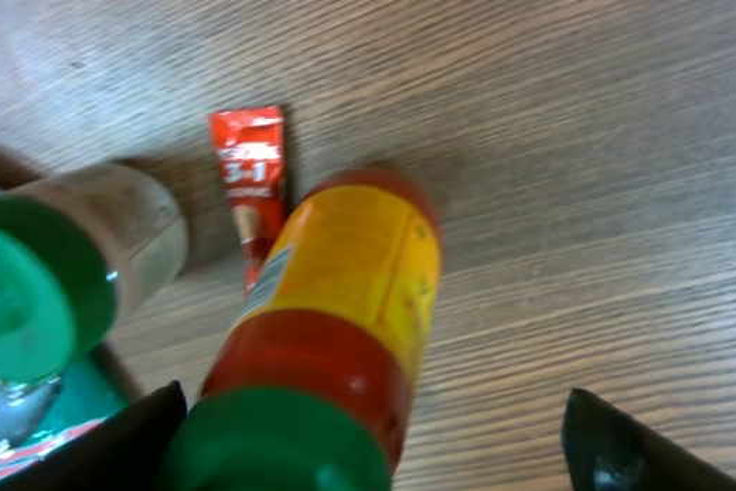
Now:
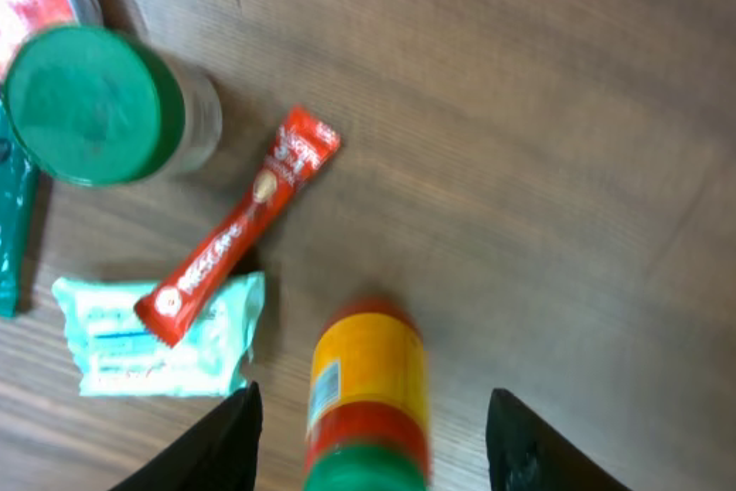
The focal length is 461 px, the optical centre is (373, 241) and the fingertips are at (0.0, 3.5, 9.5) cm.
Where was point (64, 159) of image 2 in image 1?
[21, 363]
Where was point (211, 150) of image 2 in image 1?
[180, 225]
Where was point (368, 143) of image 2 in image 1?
[312, 85]
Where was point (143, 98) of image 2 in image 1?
[15, 266]
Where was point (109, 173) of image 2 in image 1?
[59, 348]
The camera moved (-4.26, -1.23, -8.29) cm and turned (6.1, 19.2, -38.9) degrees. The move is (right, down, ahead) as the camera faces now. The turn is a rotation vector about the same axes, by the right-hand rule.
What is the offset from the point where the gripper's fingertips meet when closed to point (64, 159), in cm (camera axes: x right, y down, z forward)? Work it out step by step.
Match in image 1: (21, 363)
Lens distortion: small
Corrected for the turn = (21, 363) rotated by (-6.1, -19.2, 38.9) degrees = (-338, 45)
Parallax in x = -338 - 64 = -402 px
Pixels from centre = -338 - 373 = -711 px
Depth = (focal length * move right - pixels from centre * move ahead) / parallax = (461 * (-4.26) - (-711) * (-8.29)) / (-402) = (-1963.86 - 5894.19) / (-402) = -7858.05 / (-402) = 19.5 cm
Right of the camera ~ -13.3 cm
Down from the camera ~ -3.5 cm
Offset = (right, down, depth) - fingertips = (-13.3, -3.5, 19.5) - (0.0, 3.5, 9.5) = (-13.3, -7.0, 10.0) cm
Between the fingers? no
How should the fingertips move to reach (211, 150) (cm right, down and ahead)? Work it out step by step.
Match in image 1: (180, 225)
Lens distortion: small
Corrected for the turn = (180, 225) rotated by (-6.1, -19.2, 38.9) degrees = (30, 74)
Parallax in x = 30 - 211 = -181 px
Pixels from centre = 30 - 373 = -343 px
Depth = (focal length * move right - pixels from centre * move ahead) / parallax = (461 * (-4.26) - (-343) * (-8.29)) / (-181) = (-1963.86 - 2843.47) / (-181) = -4807.33 / (-181) = 26.6 cm
Right of the camera = (x - centre x) * depth / focal length = (211 - 373) * 26.6 / 461 = -9.3 cm
Down from the camera = (y - centre y) * depth / focal length = (150 - 241) * 26.6 / 461 = -5.3 cm
Offset = (right, down, depth) - fingertips = (-9.3, -5.3, 26.6) - (0.0, 3.5, 9.5) = (-9.3, -8.8, 17.1) cm
Between the fingers? no
